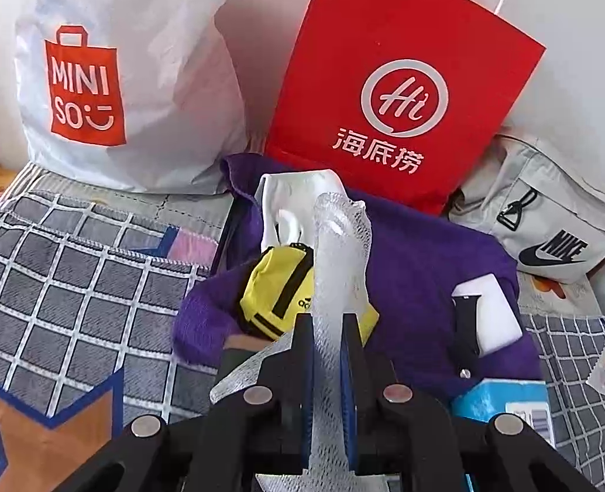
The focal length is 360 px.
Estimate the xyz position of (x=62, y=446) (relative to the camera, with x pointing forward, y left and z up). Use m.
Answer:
(0.181, 0.169, -0.140)

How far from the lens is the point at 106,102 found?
0.759 feet

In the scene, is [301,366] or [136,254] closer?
[301,366]

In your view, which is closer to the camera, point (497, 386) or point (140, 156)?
point (497, 386)

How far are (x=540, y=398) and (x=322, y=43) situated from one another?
0.380 meters

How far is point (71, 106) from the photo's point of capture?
0.767 feet

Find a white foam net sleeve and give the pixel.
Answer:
(336,272)

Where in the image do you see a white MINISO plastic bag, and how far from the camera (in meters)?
(125, 31), 0.191 meters

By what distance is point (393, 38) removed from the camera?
10.61 inches

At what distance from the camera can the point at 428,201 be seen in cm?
40.7

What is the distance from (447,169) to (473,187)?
0.241 ft

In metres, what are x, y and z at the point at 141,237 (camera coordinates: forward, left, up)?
(0.312, 0.150, 0.007)

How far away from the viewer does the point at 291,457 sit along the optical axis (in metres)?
0.064

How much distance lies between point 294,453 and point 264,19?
0.421 metres

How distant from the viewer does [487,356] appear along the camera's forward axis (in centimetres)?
32.6

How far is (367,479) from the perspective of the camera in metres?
0.115

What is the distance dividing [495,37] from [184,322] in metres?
0.356

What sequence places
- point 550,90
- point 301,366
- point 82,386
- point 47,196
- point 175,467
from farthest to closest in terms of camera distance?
1. point 550,90
2. point 47,196
3. point 82,386
4. point 301,366
5. point 175,467

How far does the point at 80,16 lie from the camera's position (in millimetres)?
177
